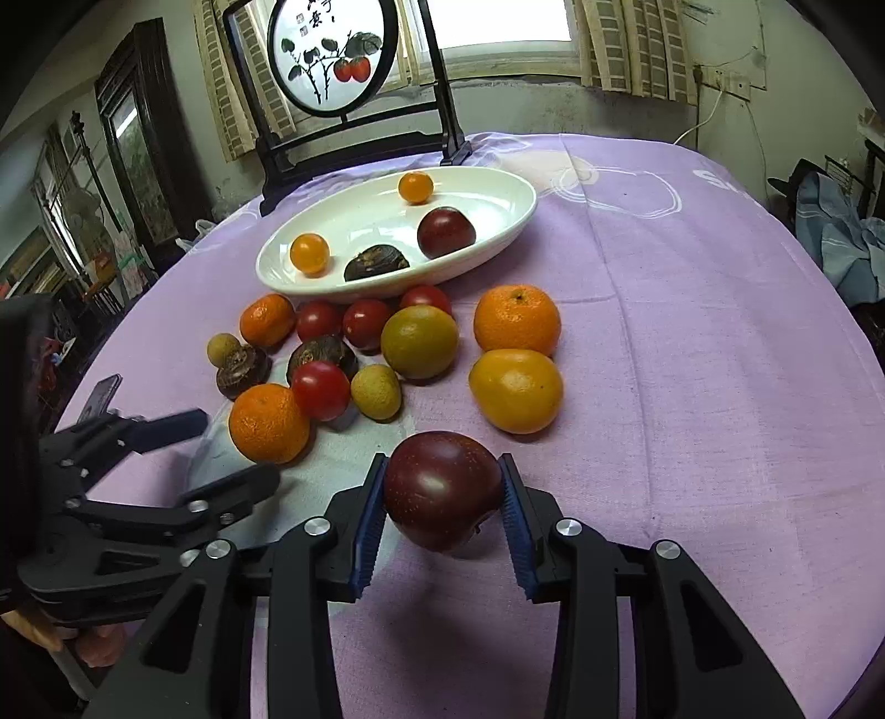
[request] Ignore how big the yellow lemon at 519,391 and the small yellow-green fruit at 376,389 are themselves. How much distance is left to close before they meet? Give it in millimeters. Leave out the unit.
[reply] 37
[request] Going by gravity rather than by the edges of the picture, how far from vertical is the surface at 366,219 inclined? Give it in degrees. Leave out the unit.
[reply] 83
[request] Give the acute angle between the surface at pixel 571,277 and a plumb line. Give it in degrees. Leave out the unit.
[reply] 90
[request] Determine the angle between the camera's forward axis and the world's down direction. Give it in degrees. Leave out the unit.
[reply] 44
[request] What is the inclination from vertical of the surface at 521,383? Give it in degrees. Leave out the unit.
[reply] 72
